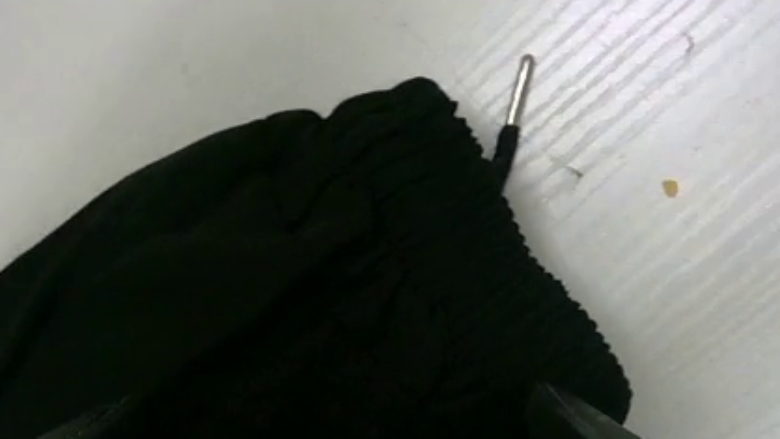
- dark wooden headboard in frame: No.
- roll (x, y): Not in this picture.
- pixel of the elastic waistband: (480, 262)
